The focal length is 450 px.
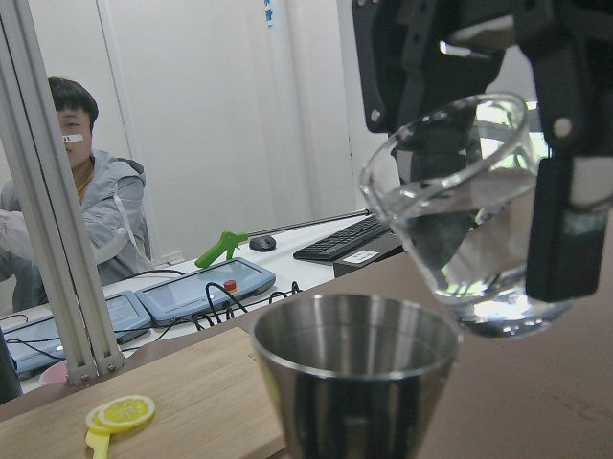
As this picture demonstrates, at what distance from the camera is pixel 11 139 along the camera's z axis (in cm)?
50.3

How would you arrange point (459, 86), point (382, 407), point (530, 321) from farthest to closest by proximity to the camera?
point (382, 407), point (459, 86), point (530, 321)

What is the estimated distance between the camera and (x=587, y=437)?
399mm

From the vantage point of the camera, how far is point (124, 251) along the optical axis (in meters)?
1.326

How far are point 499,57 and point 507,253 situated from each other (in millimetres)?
78

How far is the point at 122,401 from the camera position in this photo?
0.494 meters

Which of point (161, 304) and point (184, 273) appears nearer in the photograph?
point (161, 304)

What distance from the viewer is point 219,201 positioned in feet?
9.227

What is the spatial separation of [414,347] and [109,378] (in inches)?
19.30

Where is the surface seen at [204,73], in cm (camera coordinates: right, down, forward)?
(-60.7, -94.2, 263.6)

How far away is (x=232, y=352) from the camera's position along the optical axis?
0.590 m

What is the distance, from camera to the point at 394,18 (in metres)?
0.176

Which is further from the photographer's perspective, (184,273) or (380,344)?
(184,273)

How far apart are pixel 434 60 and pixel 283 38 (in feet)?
8.606

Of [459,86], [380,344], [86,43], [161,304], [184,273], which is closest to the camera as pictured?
[459,86]

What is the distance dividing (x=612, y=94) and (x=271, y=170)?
2.897m

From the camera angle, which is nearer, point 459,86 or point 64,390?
point 459,86

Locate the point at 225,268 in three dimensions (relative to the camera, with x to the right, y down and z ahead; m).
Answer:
(-0.223, 0.099, 1.218)

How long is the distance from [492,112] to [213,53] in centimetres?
278.1

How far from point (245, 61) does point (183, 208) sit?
3.259ft

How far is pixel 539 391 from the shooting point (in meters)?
0.467

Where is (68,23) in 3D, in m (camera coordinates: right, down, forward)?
(-1.192, -1.045, 2.214)

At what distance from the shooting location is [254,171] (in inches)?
114.73
